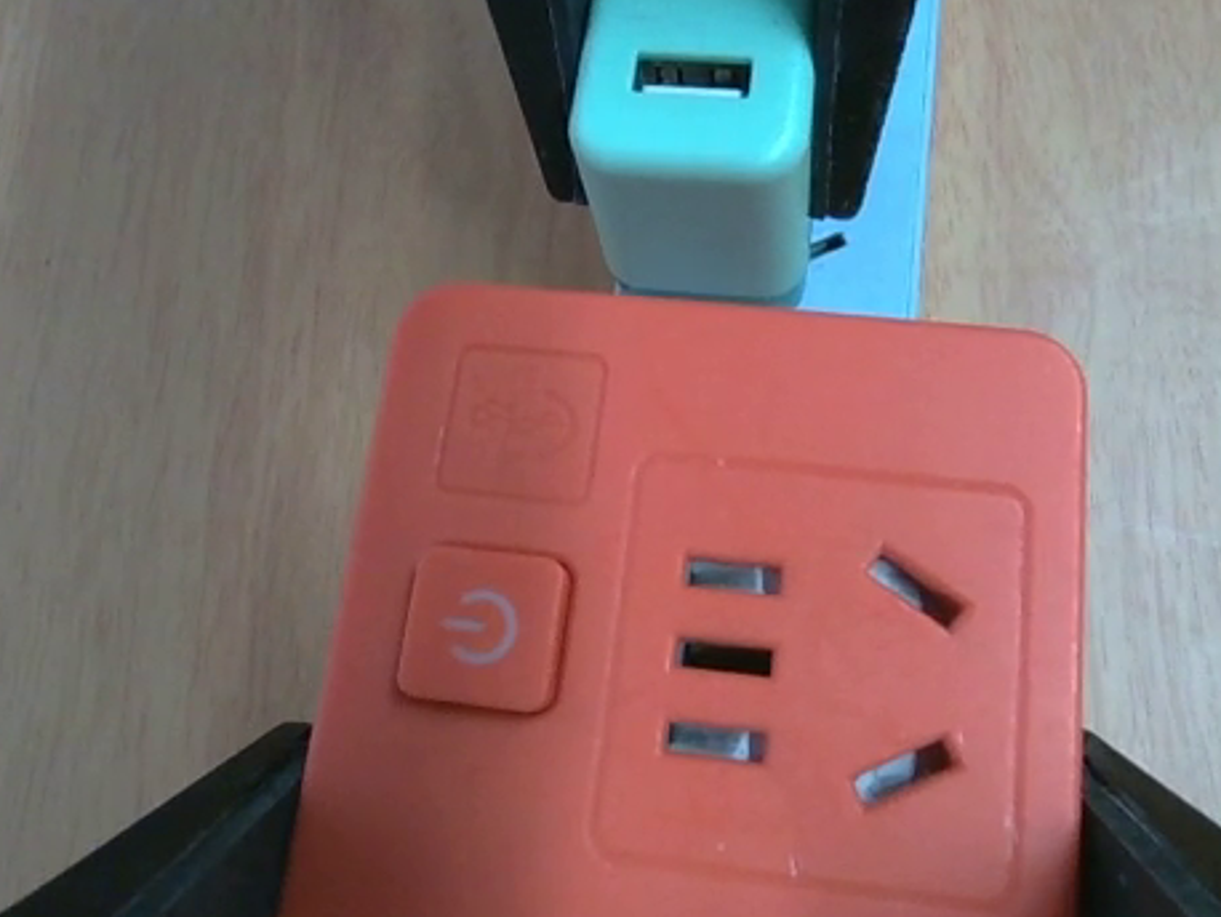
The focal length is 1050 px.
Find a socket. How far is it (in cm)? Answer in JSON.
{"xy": [694, 769], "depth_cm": 7.8}
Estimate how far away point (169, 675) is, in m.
0.169
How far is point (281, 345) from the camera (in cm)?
18.4
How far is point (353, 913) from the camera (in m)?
0.078
